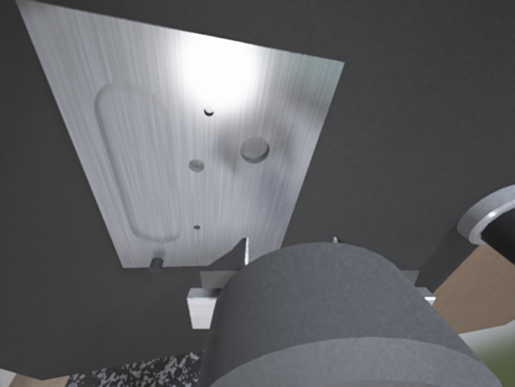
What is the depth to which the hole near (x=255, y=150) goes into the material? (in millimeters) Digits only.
8
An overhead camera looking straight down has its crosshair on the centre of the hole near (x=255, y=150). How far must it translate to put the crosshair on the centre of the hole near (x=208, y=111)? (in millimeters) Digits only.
39
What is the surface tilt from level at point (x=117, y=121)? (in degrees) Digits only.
0
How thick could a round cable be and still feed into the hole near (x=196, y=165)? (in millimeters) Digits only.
11
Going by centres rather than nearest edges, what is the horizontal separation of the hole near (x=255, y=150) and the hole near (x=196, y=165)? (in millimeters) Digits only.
43
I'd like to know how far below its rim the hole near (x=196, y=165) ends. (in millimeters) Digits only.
7
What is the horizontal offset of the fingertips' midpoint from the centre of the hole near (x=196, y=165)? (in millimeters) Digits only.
69
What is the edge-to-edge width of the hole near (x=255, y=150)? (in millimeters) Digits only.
21
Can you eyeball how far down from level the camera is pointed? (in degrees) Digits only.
52
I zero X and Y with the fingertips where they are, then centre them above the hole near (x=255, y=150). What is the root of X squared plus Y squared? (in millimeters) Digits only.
48
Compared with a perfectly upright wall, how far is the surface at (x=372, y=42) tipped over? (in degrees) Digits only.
90
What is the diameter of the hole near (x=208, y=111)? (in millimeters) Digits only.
6
